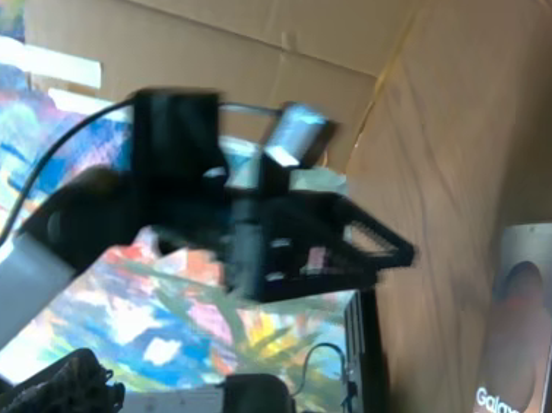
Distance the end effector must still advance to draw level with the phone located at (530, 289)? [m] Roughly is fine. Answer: 0.19
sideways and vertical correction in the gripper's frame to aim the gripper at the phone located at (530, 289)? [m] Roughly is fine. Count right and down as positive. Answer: [0.14, 0.12]
